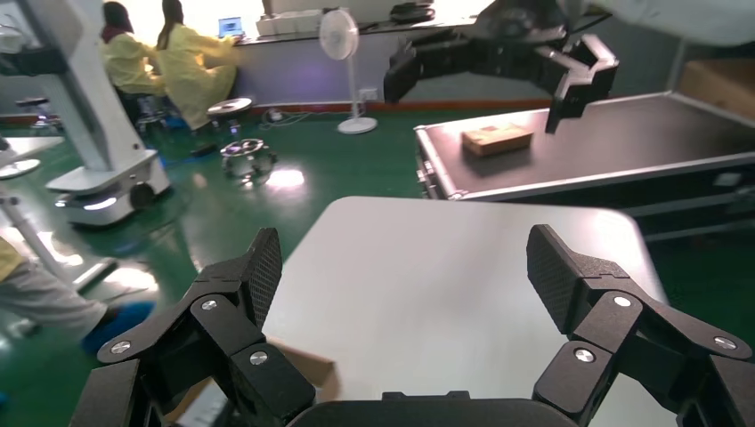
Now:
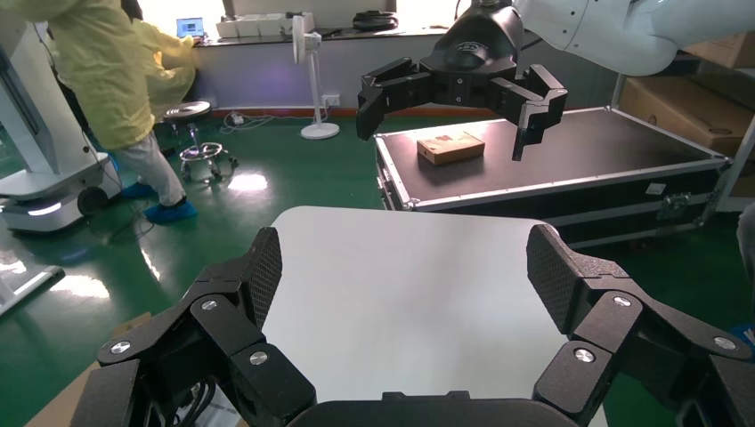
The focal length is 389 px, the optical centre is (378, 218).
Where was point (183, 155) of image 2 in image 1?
[225, 151]
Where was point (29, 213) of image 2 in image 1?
[86, 208]
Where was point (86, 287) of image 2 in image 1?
[136, 279]
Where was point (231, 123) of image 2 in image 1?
[270, 119]
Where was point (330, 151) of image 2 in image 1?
[368, 145]
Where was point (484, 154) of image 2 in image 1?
[532, 144]
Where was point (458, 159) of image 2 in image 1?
[504, 150]
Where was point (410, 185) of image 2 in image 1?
[456, 177]
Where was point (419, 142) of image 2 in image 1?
[464, 134]
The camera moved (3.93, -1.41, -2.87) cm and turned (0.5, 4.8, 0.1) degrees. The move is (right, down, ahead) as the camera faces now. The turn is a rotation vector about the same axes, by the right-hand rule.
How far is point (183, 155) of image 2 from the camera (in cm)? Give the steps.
Match in image 1: (225, 151)
Lens distortion: small
Without the rotation = (225, 151) rotated by (-0.5, -4.8, -0.1) degrees = (186, 152)
Parallax in x = 186 - 183 = 3 px, too small to triangulate
Estimated depth ~ 269.5 cm
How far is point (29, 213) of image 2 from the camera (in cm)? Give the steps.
Match in image 1: (86, 208)
Lens distortion: small
Without the rotation = (86, 208) rotated by (-0.5, -4.8, -0.1) degrees = (32, 211)
Parallax in x = 32 - 29 = 3 px, too small to triangulate
Estimated depth ~ 202.2 cm
